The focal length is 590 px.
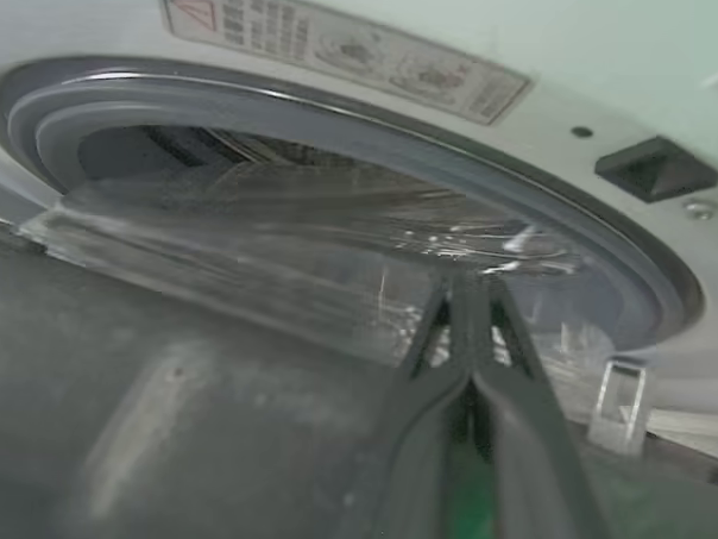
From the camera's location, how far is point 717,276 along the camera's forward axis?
18.9 centimetres

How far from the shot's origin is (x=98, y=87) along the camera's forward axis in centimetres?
17.8

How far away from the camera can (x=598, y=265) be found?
203mm

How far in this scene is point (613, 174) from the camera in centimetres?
14.8

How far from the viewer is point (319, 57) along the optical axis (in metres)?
0.137

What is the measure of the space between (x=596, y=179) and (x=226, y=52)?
10.1 centimetres

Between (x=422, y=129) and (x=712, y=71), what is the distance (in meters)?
0.088

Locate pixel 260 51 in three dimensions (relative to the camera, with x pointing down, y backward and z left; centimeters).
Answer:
(-5.2, -14.3, 2.3)

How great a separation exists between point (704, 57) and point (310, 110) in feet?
0.364

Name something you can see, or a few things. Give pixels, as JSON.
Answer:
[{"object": "washing machine door", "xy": [2, 370]}]

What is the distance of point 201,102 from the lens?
0.175m

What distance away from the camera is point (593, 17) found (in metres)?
0.076

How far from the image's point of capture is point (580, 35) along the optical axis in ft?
0.265

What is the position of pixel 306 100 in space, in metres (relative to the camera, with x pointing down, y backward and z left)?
(-0.047, -0.165, 0.014)
